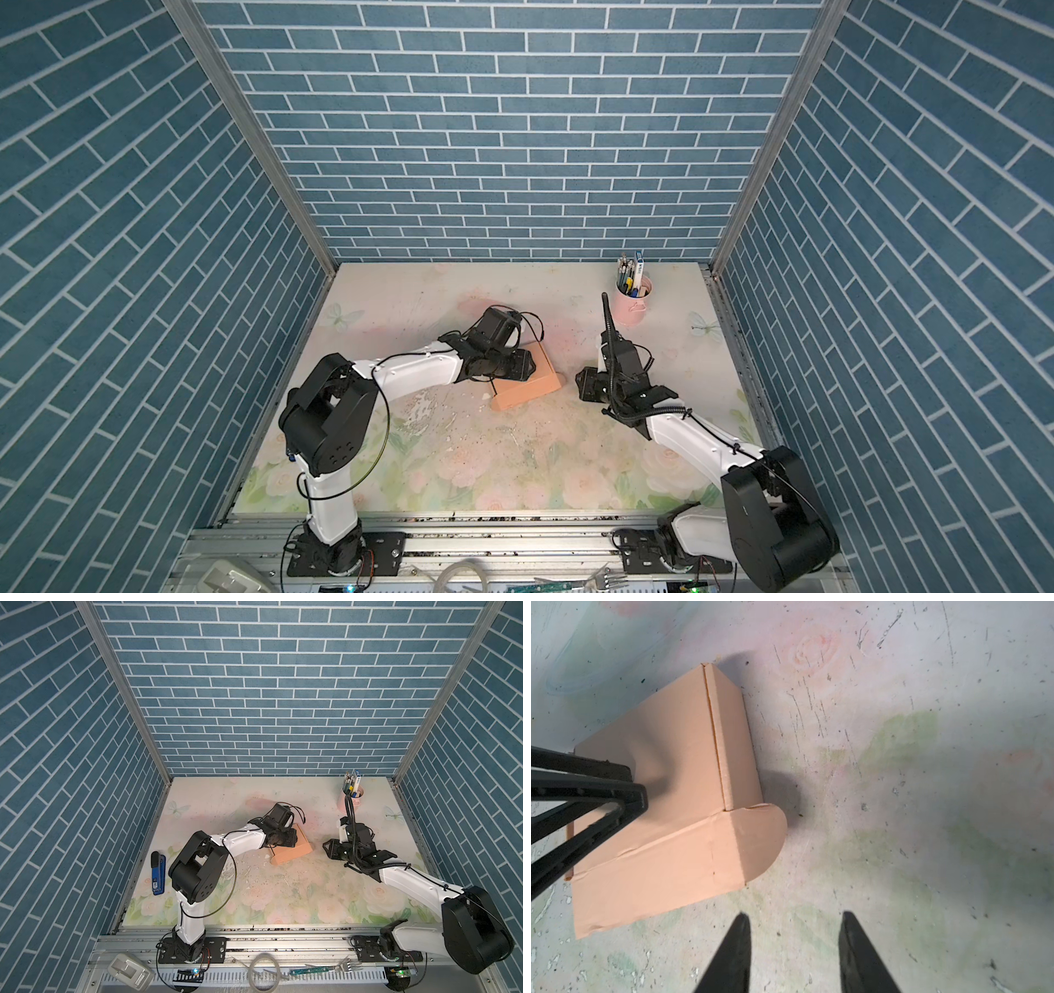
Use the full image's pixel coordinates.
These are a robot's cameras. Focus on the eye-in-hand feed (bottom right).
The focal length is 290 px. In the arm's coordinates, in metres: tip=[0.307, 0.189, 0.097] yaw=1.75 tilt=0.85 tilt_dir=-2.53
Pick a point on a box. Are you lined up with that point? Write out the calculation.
Box: pixel (684, 783)
Where the gripper would land if lowered straight down: (852, 894)
Offset right in the image: about -0.091 m
Offset up in the image: about 0.062 m
Image right, in the arm's axes = (cos(yaw), sin(yaw)) = (cos(1.75), sin(1.75)) = (-0.178, 0.984)
Image up, in the arm's axes = (-sin(yaw), cos(yaw)) = (-0.984, -0.178)
Move = offset right * image right + offset up * image up = -0.091 * (-0.178, 0.984) + 0.062 * (-0.984, -0.178) = (-0.045, -0.101) m
Target = tip + move = (0.307, 0.189) + (-0.045, -0.101) = (0.262, 0.088) m
Length of the move = sqrt((-0.045)^2 + (-0.101)^2) = 0.111 m
Lined up (within 0.02 m)? 0.111 >= 0.02, so no
